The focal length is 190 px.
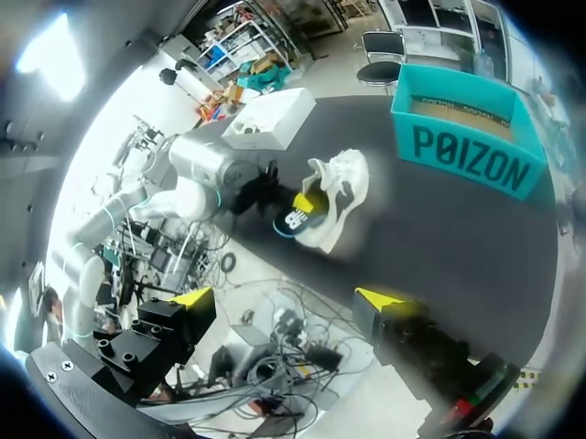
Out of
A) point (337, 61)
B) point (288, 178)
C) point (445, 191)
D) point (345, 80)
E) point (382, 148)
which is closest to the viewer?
point (445, 191)

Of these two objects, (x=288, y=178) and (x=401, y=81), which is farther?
(x=288, y=178)

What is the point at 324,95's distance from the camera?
2084 millimetres

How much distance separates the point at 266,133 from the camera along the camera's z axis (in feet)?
2.094

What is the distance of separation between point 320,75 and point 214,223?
9.685ft

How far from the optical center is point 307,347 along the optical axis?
3.099ft

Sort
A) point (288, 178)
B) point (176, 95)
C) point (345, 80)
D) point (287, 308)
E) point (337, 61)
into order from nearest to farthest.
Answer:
1. point (288, 178)
2. point (287, 308)
3. point (345, 80)
4. point (337, 61)
5. point (176, 95)

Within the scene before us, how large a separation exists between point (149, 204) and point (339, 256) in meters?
0.538

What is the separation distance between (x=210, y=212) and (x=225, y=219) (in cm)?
25.8

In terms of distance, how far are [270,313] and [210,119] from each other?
4.496 metres

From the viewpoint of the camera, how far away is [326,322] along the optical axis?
0.973m

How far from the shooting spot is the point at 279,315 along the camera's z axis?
3.631ft

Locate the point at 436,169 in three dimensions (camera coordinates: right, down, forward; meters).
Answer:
(0.378, -0.131, 0.367)

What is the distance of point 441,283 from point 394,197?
0.758 feet

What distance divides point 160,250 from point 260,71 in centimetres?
322.8

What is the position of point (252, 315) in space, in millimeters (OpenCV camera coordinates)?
(-267, 734, 1363)

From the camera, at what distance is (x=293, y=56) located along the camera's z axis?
269.0cm

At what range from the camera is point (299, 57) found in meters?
2.646

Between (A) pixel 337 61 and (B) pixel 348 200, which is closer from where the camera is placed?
(B) pixel 348 200

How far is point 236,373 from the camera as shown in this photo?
0.867 meters

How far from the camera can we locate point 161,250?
5.742 ft

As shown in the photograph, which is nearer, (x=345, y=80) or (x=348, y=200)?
(x=348, y=200)

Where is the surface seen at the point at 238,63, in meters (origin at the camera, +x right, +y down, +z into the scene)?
(-1.021, -3.357, 2.990)
